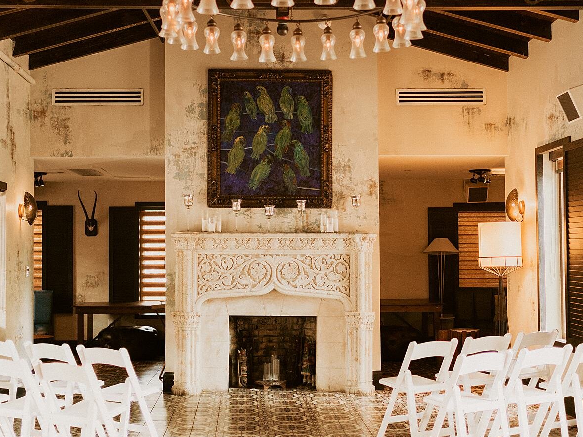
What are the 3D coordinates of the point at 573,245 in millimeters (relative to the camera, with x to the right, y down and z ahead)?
(2675, 255, 6939)

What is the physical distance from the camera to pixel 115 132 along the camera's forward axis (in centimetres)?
868

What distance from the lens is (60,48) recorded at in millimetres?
8527

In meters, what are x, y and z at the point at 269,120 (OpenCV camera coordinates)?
(-0.25, -1.12, 8.25)

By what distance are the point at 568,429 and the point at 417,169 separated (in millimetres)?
4892

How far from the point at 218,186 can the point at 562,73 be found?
3794 mm

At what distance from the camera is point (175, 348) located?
809cm

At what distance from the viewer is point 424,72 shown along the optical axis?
891 centimetres

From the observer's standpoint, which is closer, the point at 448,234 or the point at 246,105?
the point at 246,105

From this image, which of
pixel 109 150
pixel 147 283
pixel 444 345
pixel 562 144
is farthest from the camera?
pixel 147 283

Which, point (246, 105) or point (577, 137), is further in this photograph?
point (246, 105)

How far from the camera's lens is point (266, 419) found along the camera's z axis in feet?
22.1

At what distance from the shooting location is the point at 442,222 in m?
12.2

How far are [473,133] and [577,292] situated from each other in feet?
8.98

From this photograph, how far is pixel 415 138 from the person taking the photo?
8.92m

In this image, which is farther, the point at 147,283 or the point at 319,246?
the point at 147,283

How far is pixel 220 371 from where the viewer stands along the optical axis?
26.9ft

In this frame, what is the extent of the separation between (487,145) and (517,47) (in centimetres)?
126

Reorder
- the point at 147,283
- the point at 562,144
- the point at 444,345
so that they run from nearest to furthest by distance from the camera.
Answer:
1. the point at 444,345
2. the point at 562,144
3. the point at 147,283

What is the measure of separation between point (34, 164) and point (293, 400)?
177 inches

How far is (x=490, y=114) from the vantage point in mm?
8887

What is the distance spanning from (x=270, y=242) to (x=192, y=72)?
2161mm

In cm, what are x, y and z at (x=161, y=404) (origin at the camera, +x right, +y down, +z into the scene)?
(-135, 192, 741)
